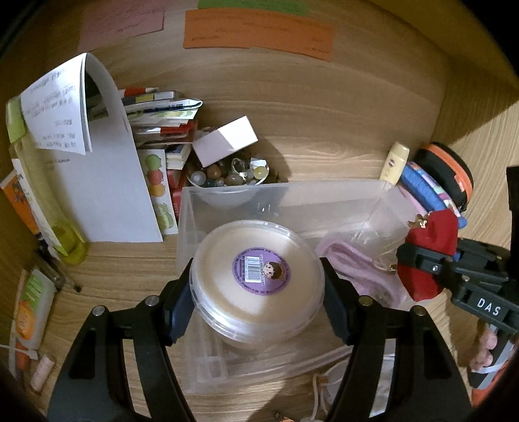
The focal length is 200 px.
Need to know how long the small white box is before moving on.
A: 134 mm
B: 71 mm
C: 254 mm
Answer: B
I'm trying to tell which is farther from the camera, the small white box or the purple barcode sticker.
A: the small white box
B: the purple barcode sticker
Answer: A
